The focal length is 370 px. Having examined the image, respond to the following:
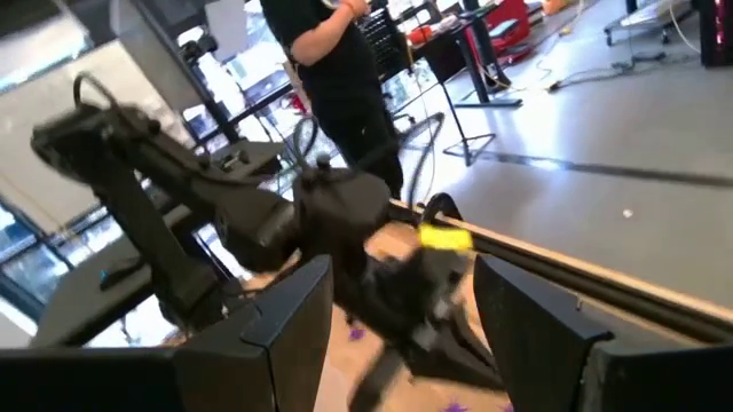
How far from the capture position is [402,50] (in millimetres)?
2317

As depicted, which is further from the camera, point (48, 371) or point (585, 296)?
point (585, 296)

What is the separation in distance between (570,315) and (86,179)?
485 millimetres

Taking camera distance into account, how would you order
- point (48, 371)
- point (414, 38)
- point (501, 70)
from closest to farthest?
point (48, 371), point (414, 38), point (501, 70)

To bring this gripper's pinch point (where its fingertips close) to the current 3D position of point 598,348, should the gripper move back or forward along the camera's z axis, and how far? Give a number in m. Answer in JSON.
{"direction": "back", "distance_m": 0.052}

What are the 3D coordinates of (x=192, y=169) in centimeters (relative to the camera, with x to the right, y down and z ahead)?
(-18.1, -3.6, 37.0)

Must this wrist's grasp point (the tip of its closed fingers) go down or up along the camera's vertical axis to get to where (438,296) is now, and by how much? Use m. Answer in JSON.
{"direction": "down", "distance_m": 0.056}

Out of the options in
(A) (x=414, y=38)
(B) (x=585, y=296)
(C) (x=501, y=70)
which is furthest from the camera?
(C) (x=501, y=70)

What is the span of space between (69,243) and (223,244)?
296.0 cm

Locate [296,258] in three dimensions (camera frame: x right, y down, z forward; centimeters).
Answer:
(-7.3, 4.9, 34.8)

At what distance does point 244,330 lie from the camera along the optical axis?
6.2 cm

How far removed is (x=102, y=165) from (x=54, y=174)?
8.946 feet

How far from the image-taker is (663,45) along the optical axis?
2.68 meters

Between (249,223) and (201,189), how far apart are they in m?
0.06

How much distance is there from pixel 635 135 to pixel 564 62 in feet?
5.05

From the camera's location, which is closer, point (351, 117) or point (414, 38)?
point (351, 117)

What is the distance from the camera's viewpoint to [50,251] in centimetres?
263.6

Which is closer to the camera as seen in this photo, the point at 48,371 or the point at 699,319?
the point at 48,371

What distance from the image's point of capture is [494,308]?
0.298ft

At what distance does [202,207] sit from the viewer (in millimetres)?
360

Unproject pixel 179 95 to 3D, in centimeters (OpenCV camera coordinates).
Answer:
(-54.9, -31.1, 104.0)

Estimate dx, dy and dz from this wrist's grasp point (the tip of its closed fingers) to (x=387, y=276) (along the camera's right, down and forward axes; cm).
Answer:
(0.1, 4.2, 20.8)

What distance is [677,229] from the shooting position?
143.4cm

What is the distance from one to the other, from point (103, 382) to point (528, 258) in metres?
0.49

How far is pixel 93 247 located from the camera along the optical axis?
2.63m

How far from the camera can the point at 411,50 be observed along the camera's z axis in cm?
239.5

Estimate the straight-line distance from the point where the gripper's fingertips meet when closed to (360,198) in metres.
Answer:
0.19
